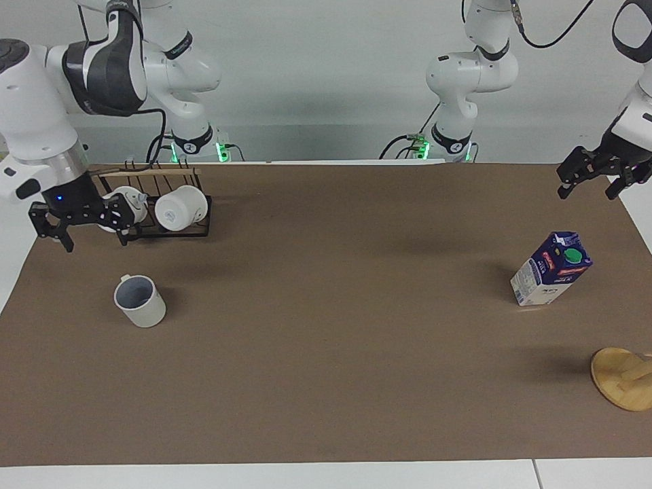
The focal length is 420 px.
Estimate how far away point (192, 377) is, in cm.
86.9
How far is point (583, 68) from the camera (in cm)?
172.9
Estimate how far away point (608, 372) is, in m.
0.878
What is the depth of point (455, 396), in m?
0.857
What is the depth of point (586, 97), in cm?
184.0
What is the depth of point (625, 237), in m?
1.107
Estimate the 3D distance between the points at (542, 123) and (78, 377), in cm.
205.1
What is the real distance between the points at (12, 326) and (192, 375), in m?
0.427
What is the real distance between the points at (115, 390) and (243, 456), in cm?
30.0
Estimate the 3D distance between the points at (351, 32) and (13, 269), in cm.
132.6
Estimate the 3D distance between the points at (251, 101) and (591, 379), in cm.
154.0
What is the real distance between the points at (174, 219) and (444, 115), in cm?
83.4
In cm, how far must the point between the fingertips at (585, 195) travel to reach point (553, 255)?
16.2
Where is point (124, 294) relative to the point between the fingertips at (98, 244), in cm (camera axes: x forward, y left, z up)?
15.4, 2.6, -10.8
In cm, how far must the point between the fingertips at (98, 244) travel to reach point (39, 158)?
21.8
